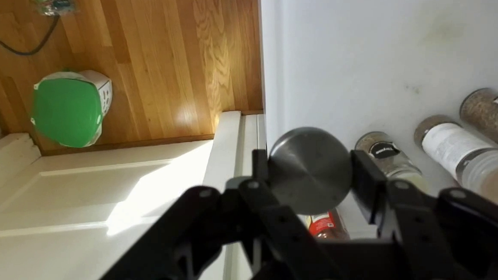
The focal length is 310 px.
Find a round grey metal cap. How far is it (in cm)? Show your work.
Pixel: (309, 161)
Edge pixels: (310, 127), (310, 214)
Apparent size = 214 - 127 = 87 px
Real size ≈ 4.4 cm
Distance from the camera = focal length · real size / apparent size = 310 · 4.4 / 87 = 15.7 cm
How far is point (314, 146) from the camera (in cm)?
15.9
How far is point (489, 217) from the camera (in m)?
0.104
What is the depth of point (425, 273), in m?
0.073
